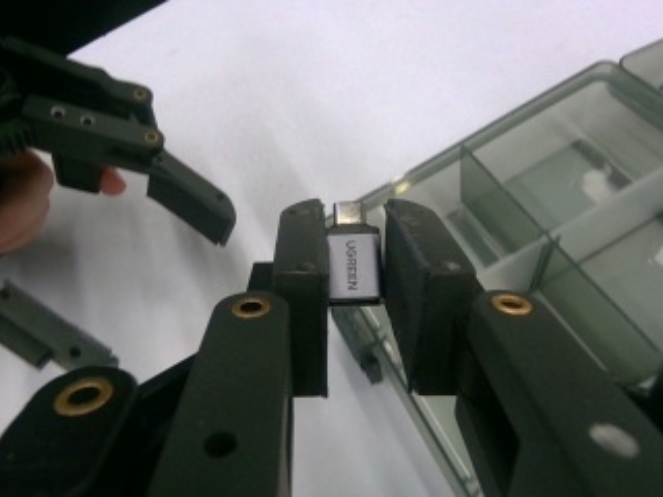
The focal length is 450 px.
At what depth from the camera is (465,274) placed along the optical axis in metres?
0.074

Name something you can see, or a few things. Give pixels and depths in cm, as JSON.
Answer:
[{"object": "box", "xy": [612, 208], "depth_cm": 14.8}, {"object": "small silver USB adapter", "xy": [355, 268], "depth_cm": 9.7}]

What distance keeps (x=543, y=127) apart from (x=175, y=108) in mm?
216

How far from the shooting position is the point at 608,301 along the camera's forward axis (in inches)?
5.20

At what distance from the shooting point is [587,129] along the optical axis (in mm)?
202

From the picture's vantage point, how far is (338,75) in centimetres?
26.2

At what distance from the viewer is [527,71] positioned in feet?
0.757

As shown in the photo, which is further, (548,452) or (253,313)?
(253,313)

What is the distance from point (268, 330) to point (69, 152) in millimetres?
146

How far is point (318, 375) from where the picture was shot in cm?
7.9

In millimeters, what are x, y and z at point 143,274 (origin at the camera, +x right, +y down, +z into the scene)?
(-97, 13, 230)

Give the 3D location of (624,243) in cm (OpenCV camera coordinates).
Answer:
(11.5, -0.2, 17.8)

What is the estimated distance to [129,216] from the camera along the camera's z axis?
0.252 meters

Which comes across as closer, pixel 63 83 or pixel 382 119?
pixel 63 83

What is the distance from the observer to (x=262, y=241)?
221 millimetres

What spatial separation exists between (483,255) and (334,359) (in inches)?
2.96

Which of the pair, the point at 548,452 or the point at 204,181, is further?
the point at 204,181
